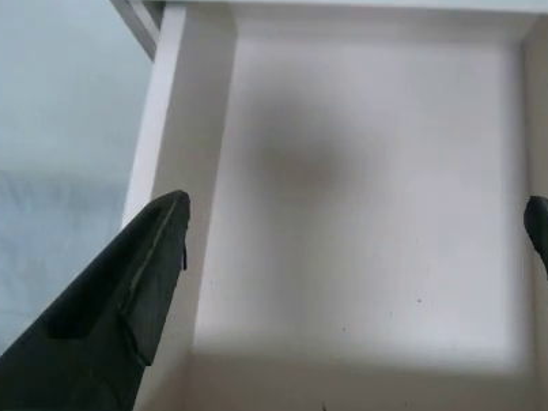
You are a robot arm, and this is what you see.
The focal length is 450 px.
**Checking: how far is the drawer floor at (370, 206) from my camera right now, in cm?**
45.1cm

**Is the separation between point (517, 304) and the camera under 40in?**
yes

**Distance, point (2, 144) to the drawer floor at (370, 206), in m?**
0.515m

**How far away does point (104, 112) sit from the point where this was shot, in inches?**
20.1in

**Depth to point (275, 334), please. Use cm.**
43.4cm

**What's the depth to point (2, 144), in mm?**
651mm

